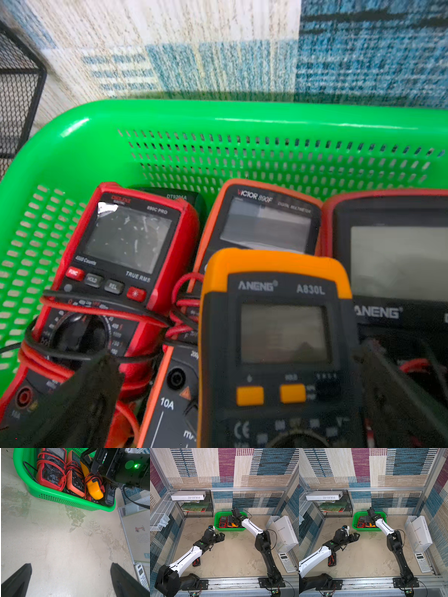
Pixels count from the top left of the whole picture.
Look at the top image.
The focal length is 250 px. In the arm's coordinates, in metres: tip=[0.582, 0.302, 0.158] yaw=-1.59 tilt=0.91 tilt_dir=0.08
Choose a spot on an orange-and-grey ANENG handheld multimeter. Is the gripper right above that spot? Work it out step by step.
Orange-and-grey ANENG handheld multimeter: at (282, 334)
Spot straight below the gripper: (239, 365)
Error right in the image: about 0.017 m
Error up in the image: about 0.010 m
Image right, in the arm's axes = (cos(yaw), sin(yaw)) = (cos(-1.59), sin(-1.59)) = (-0.019, -1.000)
Image up, in the arm's axes = (-sin(yaw), cos(yaw)) = (1.000, -0.019)
Move = error right * image right + error up * image up = 0.017 * (-0.019, -1.000) + 0.010 * (1.000, -0.019) = (0.010, -0.017) m
Target = tip + move = (0.582, 0.302) + (0.010, -0.017) = (0.592, 0.285) m
Distance to move = sqrt(0.010^2 + (-0.017)^2) = 0.01972 m
Lined up (within 0.02 m)? 0.01972 < 0.02, so yes
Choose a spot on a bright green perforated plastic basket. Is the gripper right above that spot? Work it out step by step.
Bright green perforated plastic basket: at (270, 114)
Spot straight below the gripper: (239, 365)
Error right in the image: about 0.019 m
Error up in the image: about 0.143 m
Image right, in the arm's axes = (cos(yaw), sin(yaw)) = (cos(-1.59), sin(-1.59)) = (-0.019, -1.000)
Image up, in the arm's axes = (-sin(yaw), cos(yaw)) = (1.000, -0.019)
Move = error right * image right + error up * image up = 0.019 * (-0.019, -1.000) + 0.143 * (1.000, -0.019) = (0.143, -0.022) m
Target = tip + move = (0.582, 0.302) + (0.143, -0.022) = (0.725, 0.280) m
Distance to move = sqrt(0.143^2 + (-0.022)^2) = 0.145 m
Lined up (within 0.02 m)? 0.145 >= 0.02, so no
